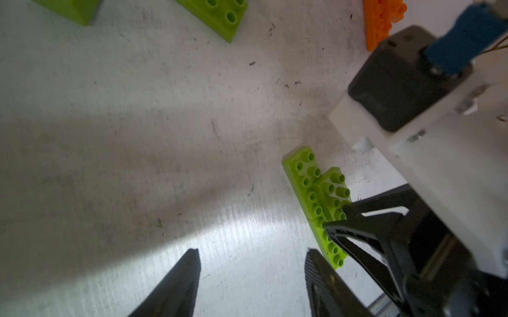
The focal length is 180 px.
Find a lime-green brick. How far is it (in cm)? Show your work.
Location: (321, 204)
Edge pixels: (304, 214), (348, 194)
Size in the image = sqrt((348 - 304)^2 + (214 - 194)^2) = 48 px
Actual size: about 4.9 cm
Depth = focal length * actual size / size in the image = 180 * 4.9 / 48 = 18.4 cm
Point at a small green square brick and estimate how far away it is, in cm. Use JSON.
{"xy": [221, 13], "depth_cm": 13.2}
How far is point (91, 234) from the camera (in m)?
0.11
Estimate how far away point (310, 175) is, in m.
0.17
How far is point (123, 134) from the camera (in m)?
0.12
